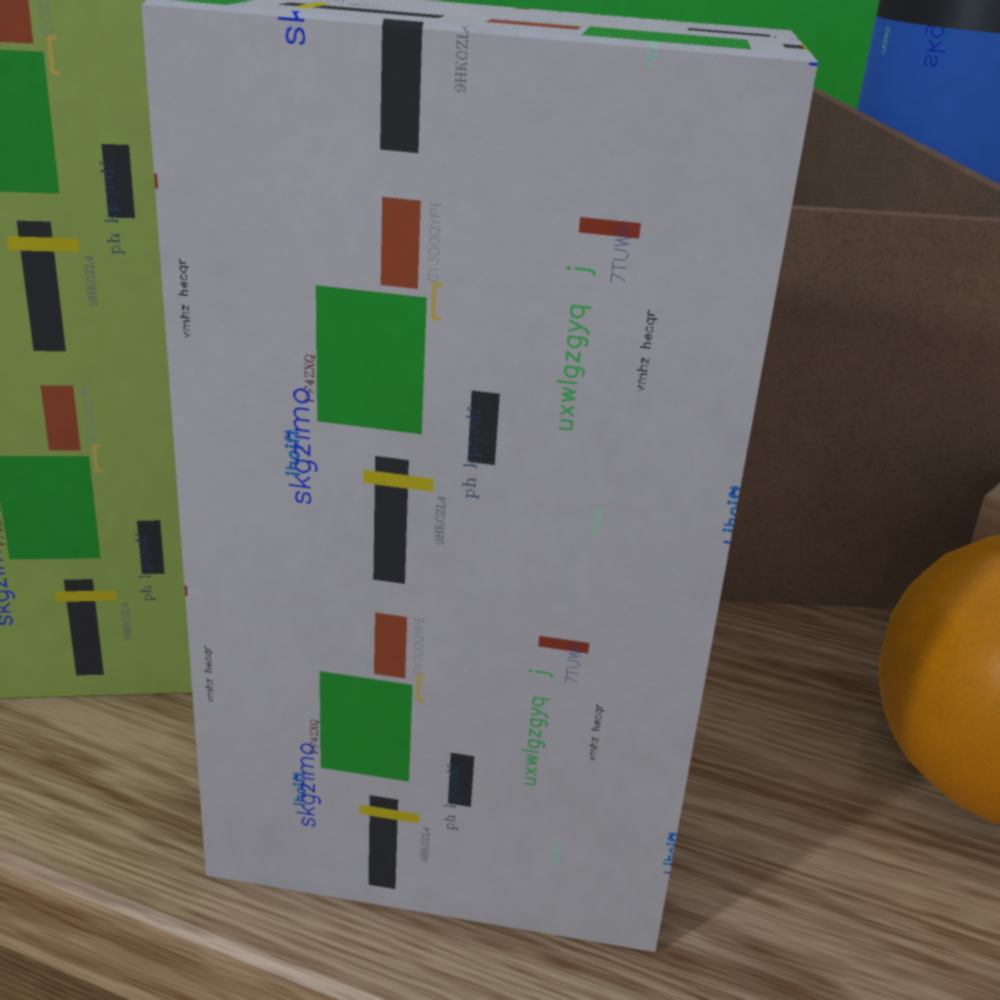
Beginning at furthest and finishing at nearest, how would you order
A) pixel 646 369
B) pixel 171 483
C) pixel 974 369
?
pixel 974 369 > pixel 171 483 > pixel 646 369

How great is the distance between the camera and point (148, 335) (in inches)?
9.69

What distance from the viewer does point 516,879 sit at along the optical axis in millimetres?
224

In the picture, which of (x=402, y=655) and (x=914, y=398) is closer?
(x=402, y=655)

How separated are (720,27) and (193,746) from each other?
0.197 meters

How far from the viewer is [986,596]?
0.807 feet

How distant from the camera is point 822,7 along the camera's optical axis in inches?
46.36

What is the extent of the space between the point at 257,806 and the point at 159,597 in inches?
2.83

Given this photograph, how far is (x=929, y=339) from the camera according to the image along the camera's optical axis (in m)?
0.310

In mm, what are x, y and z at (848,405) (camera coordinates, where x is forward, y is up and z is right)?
(319, 27, 98)

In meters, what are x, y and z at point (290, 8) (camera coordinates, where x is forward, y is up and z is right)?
(0.161, 0.070, -0.030)

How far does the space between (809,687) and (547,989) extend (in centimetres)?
12.7

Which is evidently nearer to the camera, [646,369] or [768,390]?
[646,369]

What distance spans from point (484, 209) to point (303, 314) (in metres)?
0.034

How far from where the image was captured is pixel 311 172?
6.57 inches

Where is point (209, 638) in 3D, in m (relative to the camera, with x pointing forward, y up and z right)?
(0.209, -0.025, -0.053)

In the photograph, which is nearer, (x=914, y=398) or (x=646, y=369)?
(x=646, y=369)

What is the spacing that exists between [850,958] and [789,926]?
13mm

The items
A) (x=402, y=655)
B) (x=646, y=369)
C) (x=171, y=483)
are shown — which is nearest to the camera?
(x=646, y=369)

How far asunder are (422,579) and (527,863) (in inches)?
2.58

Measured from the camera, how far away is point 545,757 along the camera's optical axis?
20.9 cm

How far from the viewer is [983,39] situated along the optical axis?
0.423m

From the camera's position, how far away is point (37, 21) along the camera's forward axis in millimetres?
215
